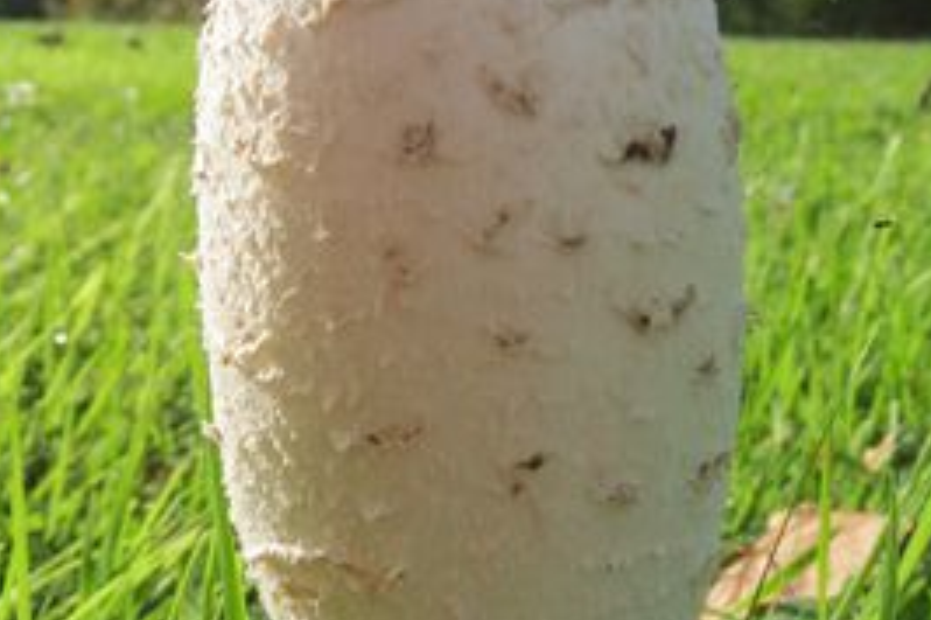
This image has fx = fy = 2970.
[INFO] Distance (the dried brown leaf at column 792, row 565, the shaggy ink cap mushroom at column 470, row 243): 19.0 cm
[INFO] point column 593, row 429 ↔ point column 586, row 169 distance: 3.2 cm
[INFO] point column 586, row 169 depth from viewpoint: 35.0 cm
